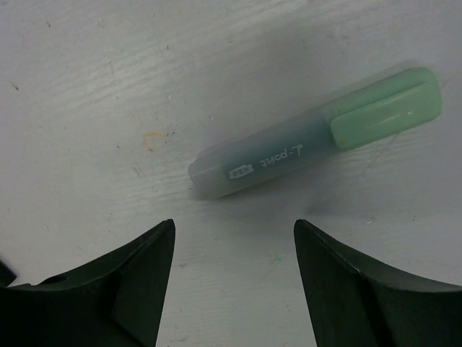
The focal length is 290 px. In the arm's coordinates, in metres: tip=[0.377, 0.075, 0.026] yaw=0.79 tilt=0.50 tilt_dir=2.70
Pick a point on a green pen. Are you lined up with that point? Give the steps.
Green pen: pixel (266, 162)
Spot straight below the gripper: (239, 199)
Gap right in the image ≈ 0.016 m
Gap up in the image ≈ 0.028 m
Image right, in the arm's axes = (cos(yaw), sin(yaw)) = (cos(0.79), sin(0.79)) = (0.704, 0.710)
Image up, in the arm's axes = (-sin(yaw), cos(yaw)) = (-0.710, 0.704)
Move = gap right × image right + gap up × image up = 0.016 × (0.704, 0.710) + 0.028 × (-0.710, 0.704) = (-0.009, 0.031) m
Target = tip + move = (0.377, 0.075) + (-0.009, 0.031) = (0.368, 0.106) m
Length of the move = √((-0.009)² + 0.031²) = 0.032 m
Lined up (within 0.02 m)? 0.032 ≥ 0.02, so no
